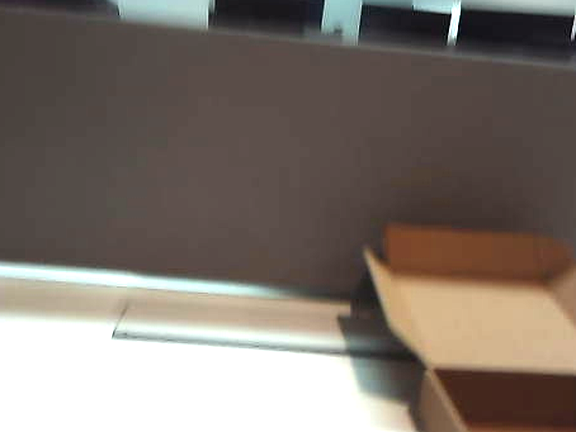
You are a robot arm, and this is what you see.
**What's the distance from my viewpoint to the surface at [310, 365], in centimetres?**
approximately 65.2cm

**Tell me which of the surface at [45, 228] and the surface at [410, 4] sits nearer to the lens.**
the surface at [45, 228]

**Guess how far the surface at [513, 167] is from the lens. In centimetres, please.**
approximately 74.6cm

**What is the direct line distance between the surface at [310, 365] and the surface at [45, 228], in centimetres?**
approximately 39.2cm

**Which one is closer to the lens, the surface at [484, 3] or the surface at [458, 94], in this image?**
the surface at [458, 94]

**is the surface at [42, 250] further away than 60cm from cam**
yes

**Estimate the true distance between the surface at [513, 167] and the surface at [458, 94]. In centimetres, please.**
approximately 12.3cm

